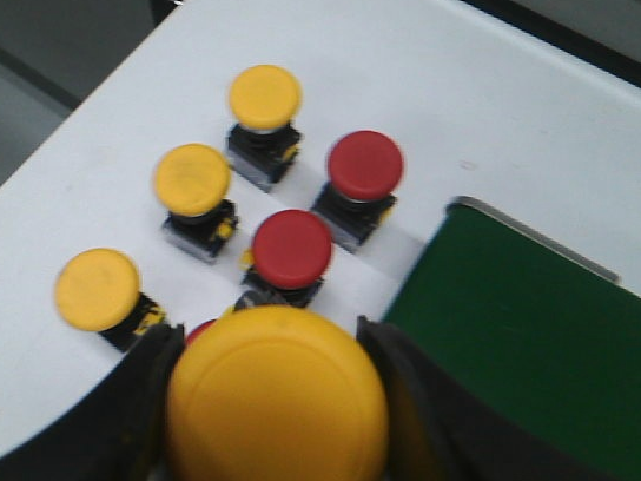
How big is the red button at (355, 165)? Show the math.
Physical span ≈ 3.6 cm
Endpoints: (328, 165), (402, 165)
Span in pixels = 402 - 328 = 74 px
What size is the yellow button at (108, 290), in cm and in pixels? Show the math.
Physical span ≈ 3.7 cm
Endpoints: (54, 290), (139, 290)
Span in pixels = 139 - 54 = 85 px
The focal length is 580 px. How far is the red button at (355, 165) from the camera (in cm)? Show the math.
Distance = focal length × physical span / span in pixels = 580 × 3.6 / 74 = 28.2 cm
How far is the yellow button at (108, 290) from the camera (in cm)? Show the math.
Distance = focal length × physical span / span in pixels = 580 × 3.7 / 85 = 25.2 cm
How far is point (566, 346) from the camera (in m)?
0.251
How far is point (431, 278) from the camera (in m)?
0.264
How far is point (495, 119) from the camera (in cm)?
37.6
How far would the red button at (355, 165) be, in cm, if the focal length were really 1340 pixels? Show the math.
Distance = focal length × physical span / span in pixels = 1340 × 3.6 / 74 = 65.2 cm
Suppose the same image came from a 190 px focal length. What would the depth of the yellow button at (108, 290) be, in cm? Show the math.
Distance = focal length × physical span / span in pixels = 190 × 3.7 / 85 = 8.3 cm
